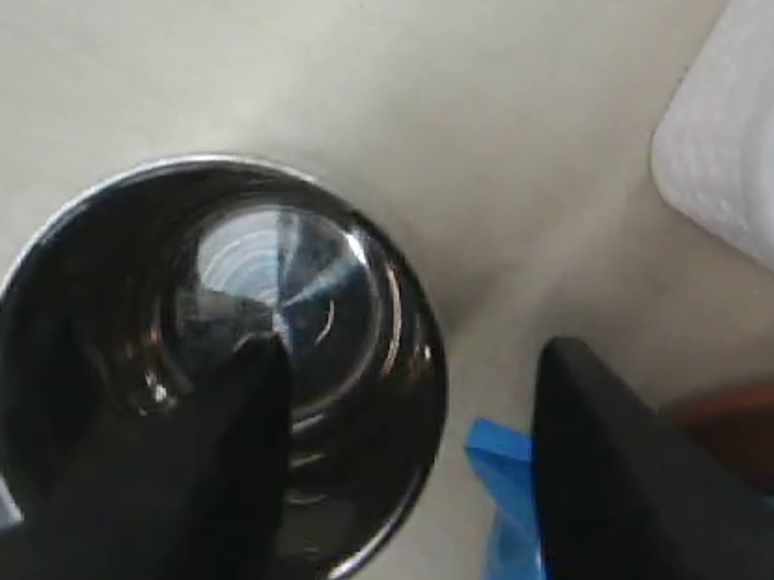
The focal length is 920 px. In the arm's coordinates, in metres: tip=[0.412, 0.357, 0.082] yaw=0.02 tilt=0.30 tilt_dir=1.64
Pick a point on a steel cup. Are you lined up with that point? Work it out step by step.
Steel cup: pixel (262, 267)
Spot straight below the gripper: (394, 315)
Offset right in the image ≈ -0.028 m
Offset up in the image ≈ 0.009 m
Image right, in the arm's axes = (cos(yaw), sin(yaw)) = (cos(0.02), sin(0.02)) = (1.000, 0.020)
Image up, in the arm's axes = (-sin(yaw), cos(yaw)) = (-0.020, 1.000)
Move = offset right * image right + offset up * image up = -0.028 * (1.000, 0.020) + 0.009 * (-0.020, 1.000) = (-0.028, 0.008) m
Target = tip + move = (0.412, 0.357) + (-0.028, 0.008) = (0.384, 0.365) m
Distance to move = sqrt((-0.028)^2 + 0.008^2) = 0.029 m
Lined up (within 0.02 m)? 0.029 >= 0.02, so no
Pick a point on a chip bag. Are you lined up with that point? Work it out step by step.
Chip bag: pixel (511, 566)
Spot straight below the gripper: (394, 315)
Offset right in the image ≈ 0.024 m
Offset up in the image ≈ -0.047 m
Image right, in the arm's axes = (cos(yaw), sin(yaw)) = (cos(0.02), sin(0.02)) = (1.000, 0.020)
Image up, in the arm's axes = (-sin(yaw), cos(yaw)) = (-0.020, 1.000)
Move = offset right * image right + offset up * image up = 0.024 * (1.000, 0.020) + (-0.047) * (-0.020, 1.000) = (0.025, -0.047) m
Target = tip + move = (0.412, 0.357) + (0.025, -0.047) = (0.437, 0.310) m
Distance to move = sqrt(0.025^2 + (-0.047)^2) = 0.053 m
Lined up (within 0.02 m)? 0.053 >= 0.02, so no
